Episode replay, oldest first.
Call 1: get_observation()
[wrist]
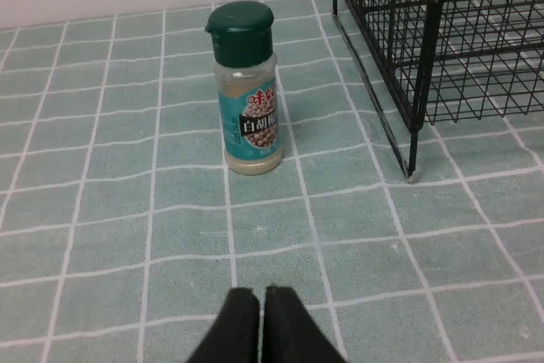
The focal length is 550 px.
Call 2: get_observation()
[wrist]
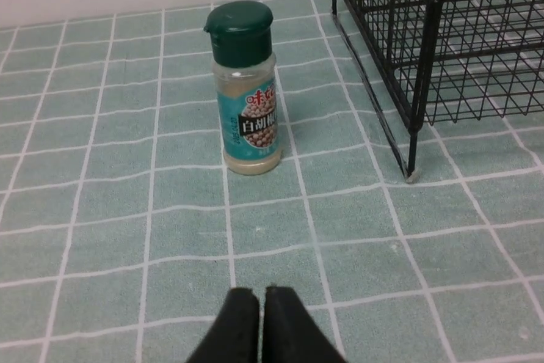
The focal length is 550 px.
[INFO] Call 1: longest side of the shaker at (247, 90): 10.6 centimeters
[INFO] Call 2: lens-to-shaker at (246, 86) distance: 31.6 centimeters
